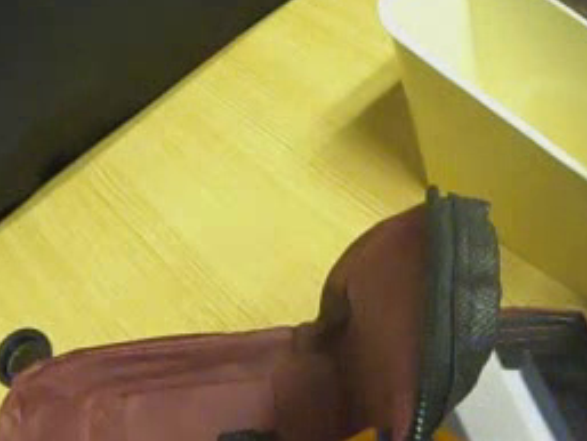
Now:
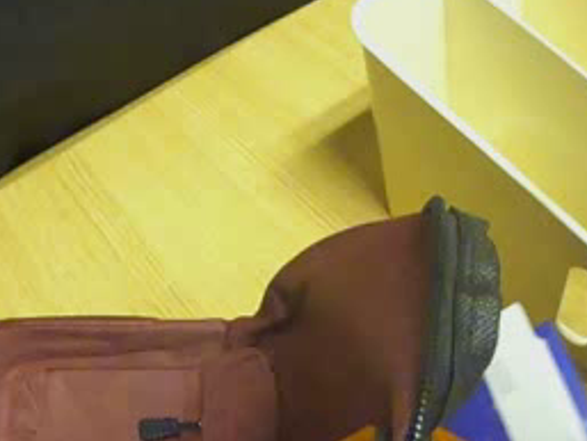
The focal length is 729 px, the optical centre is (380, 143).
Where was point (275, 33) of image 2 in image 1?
[290, 15]
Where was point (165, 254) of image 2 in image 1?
[211, 256]
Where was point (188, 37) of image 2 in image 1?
[203, 32]
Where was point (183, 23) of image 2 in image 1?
[197, 20]
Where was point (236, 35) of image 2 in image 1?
[250, 23]
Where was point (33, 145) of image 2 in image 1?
[62, 158]
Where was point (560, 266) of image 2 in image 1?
out of view
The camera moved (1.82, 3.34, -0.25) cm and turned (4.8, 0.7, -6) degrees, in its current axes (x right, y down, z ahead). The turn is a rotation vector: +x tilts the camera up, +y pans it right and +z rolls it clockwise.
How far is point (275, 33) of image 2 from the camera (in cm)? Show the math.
Same point in image 1: (290, 15)
Lens distortion: too large to triangulate
Estimated depth ≈ 70.5 cm
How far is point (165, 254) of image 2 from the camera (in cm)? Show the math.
Same point in image 1: (211, 256)
Lens distortion: too large to triangulate
Estimated depth ≈ 53.5 cm
